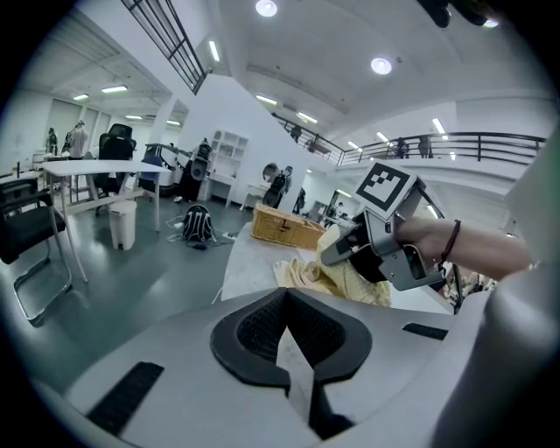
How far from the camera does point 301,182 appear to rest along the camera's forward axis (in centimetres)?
405.0

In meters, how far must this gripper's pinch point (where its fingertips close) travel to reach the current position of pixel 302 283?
0.176

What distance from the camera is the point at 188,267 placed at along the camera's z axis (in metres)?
1.062

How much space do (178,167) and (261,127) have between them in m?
2.431

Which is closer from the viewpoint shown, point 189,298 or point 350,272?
point 350,272

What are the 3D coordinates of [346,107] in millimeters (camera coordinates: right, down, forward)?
(2953, -5573, 4807)

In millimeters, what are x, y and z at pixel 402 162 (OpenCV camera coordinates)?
(2898, -1498, 2456)

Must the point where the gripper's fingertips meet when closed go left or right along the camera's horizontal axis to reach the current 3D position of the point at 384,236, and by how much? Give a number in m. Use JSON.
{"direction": "right", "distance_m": 0.101}

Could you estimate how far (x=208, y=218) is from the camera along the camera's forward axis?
4.813 feet

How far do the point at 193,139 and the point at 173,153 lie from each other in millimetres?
1134

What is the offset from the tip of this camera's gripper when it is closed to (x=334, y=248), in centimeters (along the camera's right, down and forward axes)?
(7.0, -1.4, 8.6)

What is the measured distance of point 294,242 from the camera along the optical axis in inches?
19.40

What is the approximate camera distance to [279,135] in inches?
135.52

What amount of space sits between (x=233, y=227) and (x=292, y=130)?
5225 mm

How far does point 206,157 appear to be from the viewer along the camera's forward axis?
244.7 centimetres

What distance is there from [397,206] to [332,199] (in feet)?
24.692

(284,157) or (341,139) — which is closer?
(284,157)

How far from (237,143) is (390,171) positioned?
3922 millimetres

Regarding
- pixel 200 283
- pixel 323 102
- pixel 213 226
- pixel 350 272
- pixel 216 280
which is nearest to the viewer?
pixel 350 272

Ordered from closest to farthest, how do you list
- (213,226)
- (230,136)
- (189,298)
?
(189,298), (213,226), (230,136)

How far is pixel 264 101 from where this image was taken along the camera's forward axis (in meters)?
5.946

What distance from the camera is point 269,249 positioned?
41.2cm

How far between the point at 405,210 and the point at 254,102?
451.5cm

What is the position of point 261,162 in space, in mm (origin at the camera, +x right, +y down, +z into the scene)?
(-665, -1729, 3548)

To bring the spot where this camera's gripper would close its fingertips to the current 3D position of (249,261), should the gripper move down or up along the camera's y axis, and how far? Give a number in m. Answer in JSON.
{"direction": "down", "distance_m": 0.042}

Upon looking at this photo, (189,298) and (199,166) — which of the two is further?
(199,166)

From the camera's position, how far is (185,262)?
1097mm
